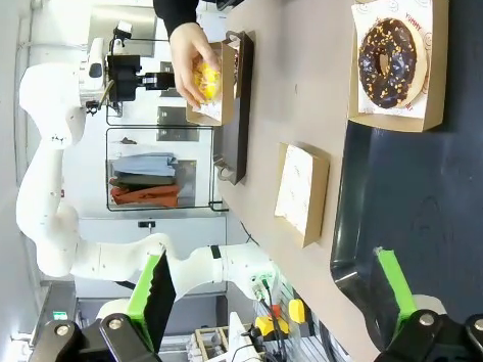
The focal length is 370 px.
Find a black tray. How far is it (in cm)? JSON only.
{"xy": [467, 197], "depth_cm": 29.3}
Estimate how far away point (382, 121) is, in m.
0.372
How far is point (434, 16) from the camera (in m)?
0.287
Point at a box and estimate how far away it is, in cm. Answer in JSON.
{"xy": [317, 165], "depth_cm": 53.4}
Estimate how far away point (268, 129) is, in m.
0.779
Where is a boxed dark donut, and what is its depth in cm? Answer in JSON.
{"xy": [398, 70], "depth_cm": 32.8}
